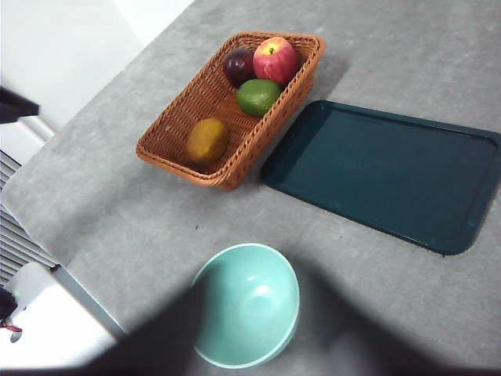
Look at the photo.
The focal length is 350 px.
Operator: How should the gripper move laterally to back off from the plate seen at (384, 171): to the right or to the left?
Robot: left
Operator: To get the plate seen at (384, 171) over to the bowl seen at (246, 306), would it have to go right or left in the image?
Robot: left
Operator: right or left: where does the plate seen at (384, 171) have to go to get to the green fruit seen at (257, 96)?
Robot: left
